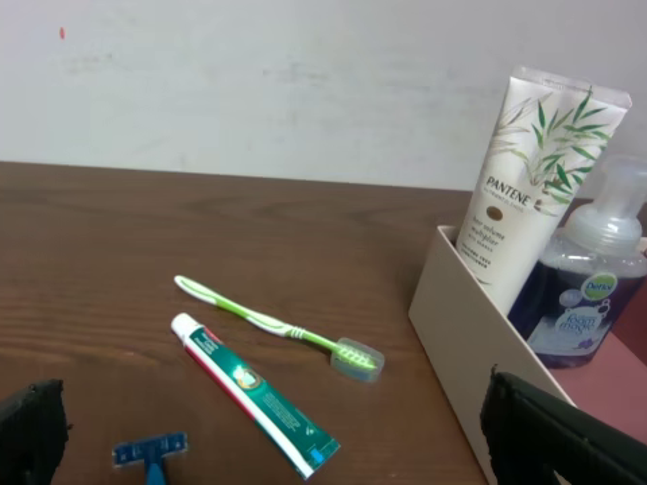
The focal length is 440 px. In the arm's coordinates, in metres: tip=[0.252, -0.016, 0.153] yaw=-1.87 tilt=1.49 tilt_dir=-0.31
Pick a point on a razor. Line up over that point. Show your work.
Razor: pixel (151, 456)
Spot straight below the gripper: below the image
Error right in the image ≈ -0.046 m
Error up in the image ≈ 0.089 m
Image right, in the arm's axes = (cos(yaw), sin(yaw)) = (cos(-1.87), sin(-1.87)) = (-0.295, -0.956)
Image up, in the arm's axes = (-sin(yaw), cos(yaw)) = (0.956, -0.295)
Move = error right × image right + error up × image up = -0.046 × (-0.295, -0.956) + 0.089 × (0.956, -0.295) = (0.099, 0.018) m
New position = tip + move = (0.252, -0.016) + (0.099, 0.018) = (0.351, 0.002) m
Length of the move = √(0.099² + 0.018²) = 0.101 m
Lined up to begin with (within 0.02 m)? 0.101 ≥ 0.02, so no
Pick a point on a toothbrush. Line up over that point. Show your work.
Toothbrush: pixel (276, 324)
Spot straight below the gripper: below the image
Error right in the image ≈ 0.028 m
Error up in the image ≈ 0.203 m
Image right, in the arm's axes = (cos(yaw), sin(yaw)) = (cos(-1.87), sin(-1.87)) = (-0.295, -0.956)
Image up, in the arm's axes = (-sin(yaw), cos(yaw)) = (0.956, -0.295)
Move = error right × image right + error up × image up = 0.028 × (-0.295, -0.956) + 0.203 × (0.956, -0.295) = (0.186, -0.087) m
New position = tip + move = (0.252, -0.016) + (0.186, -0.087) = (0.438, -0.103) m
Length of the move = √(0.186² + (-0.087)²) = 0.205 m
Lined up to begin with (within 0.02 m)? 0.205 ≥ 0.02, so no
